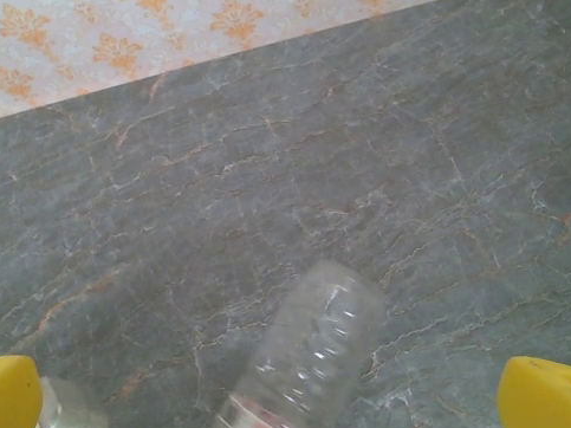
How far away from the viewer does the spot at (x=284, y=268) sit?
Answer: 15.0 in
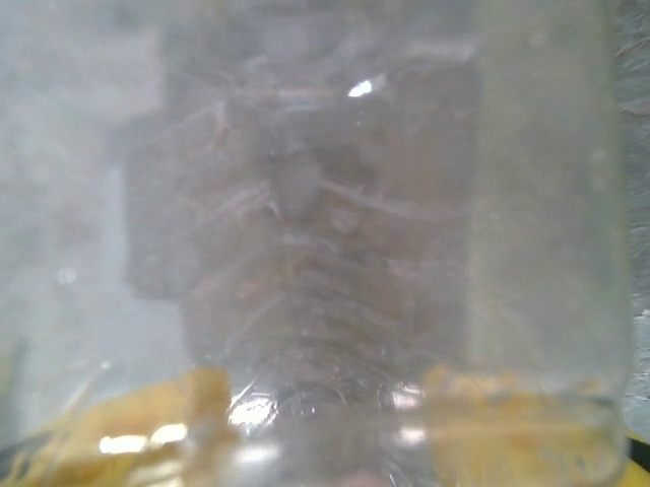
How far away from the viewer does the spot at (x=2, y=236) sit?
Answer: 5.1 in
